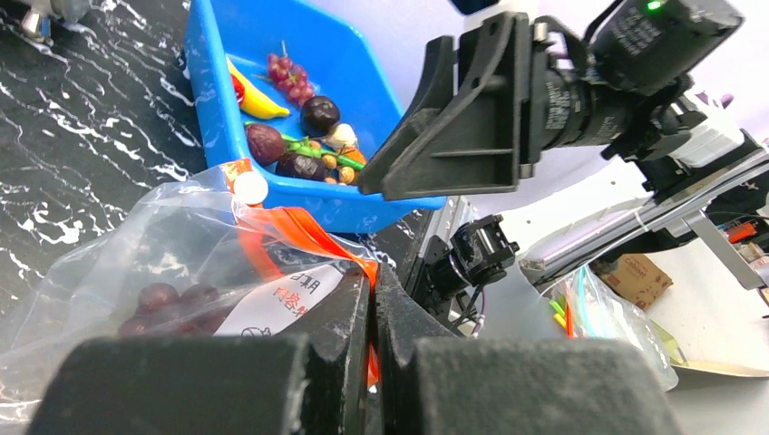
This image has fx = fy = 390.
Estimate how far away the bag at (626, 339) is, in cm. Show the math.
Physical span ≈ 34.4 cm
Edges: (558, 283), (677, 380)
Span in the image = √((677 − 558)² + (380 − 283)²) = 154 px
Depth = focal length × physical span ÷ span in the image = 390 × 34.4 ÷ 154 = 87.1 cm
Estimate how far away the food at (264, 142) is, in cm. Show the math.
Physical span ≈ 5.3 cm
Edges: (255, 123), (274, 161)
Span in the image = √((274 − 255)² + (161 − 123)²) = 42 px
Depth = focal length × physical span ÷ span in the image = 390 × 5.3 ÷ 42 = 49.2 cm
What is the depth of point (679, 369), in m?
2.181
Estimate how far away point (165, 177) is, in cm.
43.5
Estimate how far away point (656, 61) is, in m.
0.230
